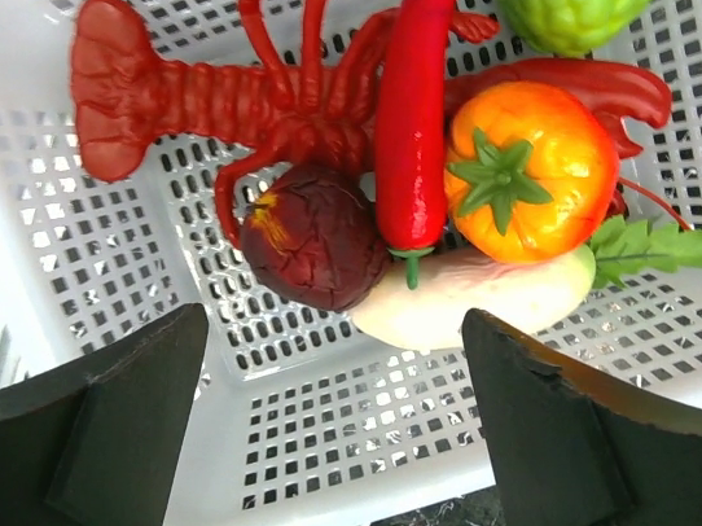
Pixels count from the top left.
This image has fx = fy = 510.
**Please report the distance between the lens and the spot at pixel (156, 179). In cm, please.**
~28.4 cm

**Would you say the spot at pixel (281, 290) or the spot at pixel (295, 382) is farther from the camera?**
The spot at pixel (295, 382)

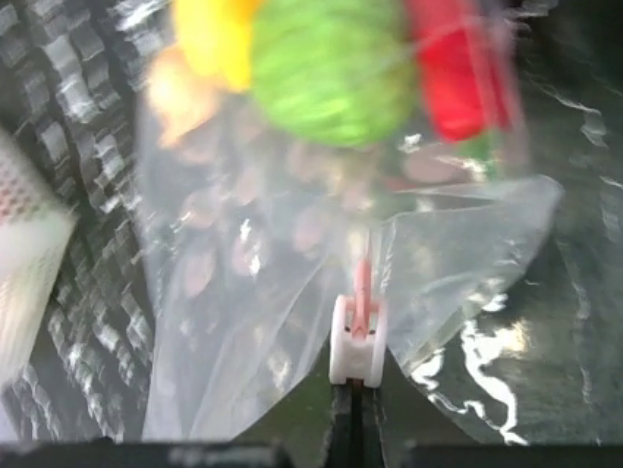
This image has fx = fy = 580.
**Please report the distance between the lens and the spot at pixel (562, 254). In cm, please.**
~27.2 cm

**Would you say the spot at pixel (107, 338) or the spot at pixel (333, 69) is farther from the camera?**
The spot at pixel (107, 338)

